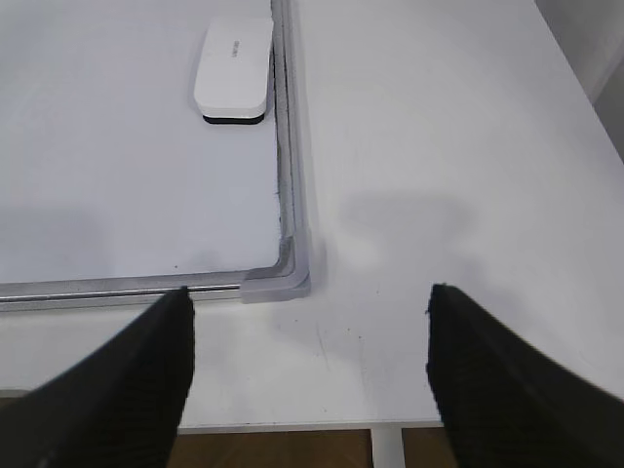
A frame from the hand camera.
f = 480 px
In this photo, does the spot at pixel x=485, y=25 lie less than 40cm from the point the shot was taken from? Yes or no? no
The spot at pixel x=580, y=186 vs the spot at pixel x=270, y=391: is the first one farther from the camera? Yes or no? yes
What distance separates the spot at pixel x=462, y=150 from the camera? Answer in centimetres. about 41.4cm
